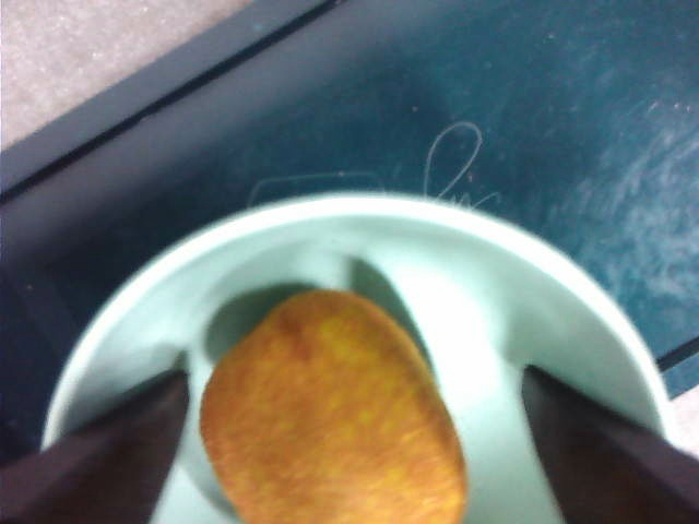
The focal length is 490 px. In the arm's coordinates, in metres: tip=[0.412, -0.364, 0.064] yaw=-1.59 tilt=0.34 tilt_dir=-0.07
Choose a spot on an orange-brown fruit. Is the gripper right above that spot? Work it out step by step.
Orange-brown fruit: pixel (328, 409)
Where the gripper would land: (361, 381)
Gap right in the picture: about -0.008 m
Gap up in the picture: about -0.001 m
Picture right, in the arm's axes = (cos(yaw), sin(yaw)) = (cos(-1.59), sin(-1.59)) = (-0.019, -1.000)
Picture up, in the arm's axes = (-sin(yaw), cos(yaw)) = (1.000, -0.019)
Move = gap right * picture right + gap up * picture up = -0.008 * (-0.019, -1.000) + (-0.001) * (1.000, -0.019) = (-0.001, 0.008) m
Target = tip + move = (0.412, -0.364) + (-0.001, 0.008) = (0.411, -0.356) m
Length of the move = sqrt((-0.001)^2 + 0.008^2) = 0.008 m
Lined up (within 0.02 m)? 0.008 < 0.02, so yes
